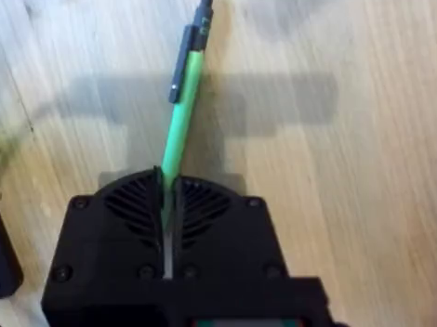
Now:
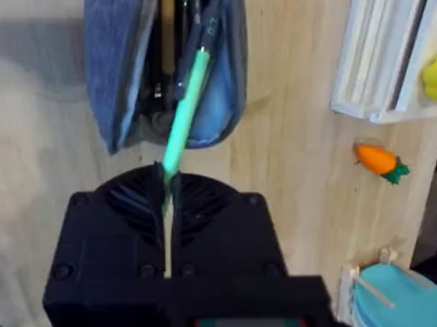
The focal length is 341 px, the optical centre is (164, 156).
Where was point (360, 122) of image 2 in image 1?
out of view
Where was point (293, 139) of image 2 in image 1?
out of view
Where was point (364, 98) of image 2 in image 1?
out of view
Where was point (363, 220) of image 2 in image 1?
out of view
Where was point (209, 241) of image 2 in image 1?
on the gripper
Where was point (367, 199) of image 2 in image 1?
out of view
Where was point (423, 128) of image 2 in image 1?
out of view
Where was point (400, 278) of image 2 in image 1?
out of view
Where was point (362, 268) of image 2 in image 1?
out of view
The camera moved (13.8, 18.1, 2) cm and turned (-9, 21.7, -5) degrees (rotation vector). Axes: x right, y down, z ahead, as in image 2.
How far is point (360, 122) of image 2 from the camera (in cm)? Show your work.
Match in image 1: out of view, so can't triangulate
Estimated depth ≈ 39.8 cm
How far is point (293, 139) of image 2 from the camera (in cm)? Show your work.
Match in image 1: out of view, so can't triangulate
Estimated depth ≈ 37.5 cm
